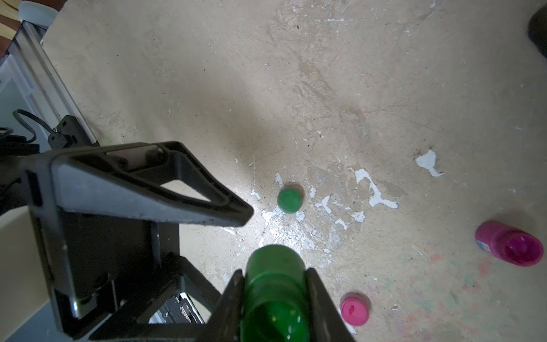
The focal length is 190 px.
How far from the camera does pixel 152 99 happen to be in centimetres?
30.9

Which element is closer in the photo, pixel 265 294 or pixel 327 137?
pixel 265 294

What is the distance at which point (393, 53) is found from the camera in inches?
9.00

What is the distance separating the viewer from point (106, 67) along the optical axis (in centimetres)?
32.9

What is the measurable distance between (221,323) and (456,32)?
33.0 cm

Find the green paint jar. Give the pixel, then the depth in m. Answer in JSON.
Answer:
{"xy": [275, 263], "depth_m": 0.082}

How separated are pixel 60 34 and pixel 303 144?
1.596 feet

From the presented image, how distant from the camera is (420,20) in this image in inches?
8.71

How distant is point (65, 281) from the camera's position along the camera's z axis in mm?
95

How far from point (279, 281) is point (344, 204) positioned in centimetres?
19.4

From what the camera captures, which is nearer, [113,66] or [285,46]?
[285,46]

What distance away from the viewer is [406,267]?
0.233 m

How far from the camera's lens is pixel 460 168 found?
0.217 meters

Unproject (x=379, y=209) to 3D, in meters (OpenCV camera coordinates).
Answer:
(0.132, 0.045, 0.238)

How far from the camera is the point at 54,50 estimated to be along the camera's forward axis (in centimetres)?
35.7

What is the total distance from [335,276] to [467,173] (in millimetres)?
191

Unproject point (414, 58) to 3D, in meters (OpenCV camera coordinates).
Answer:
(0.166, -0.122, 0.224)

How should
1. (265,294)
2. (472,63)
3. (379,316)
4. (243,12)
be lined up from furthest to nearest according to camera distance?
(243,12)
(379,316)
(472,63)
(265,294)
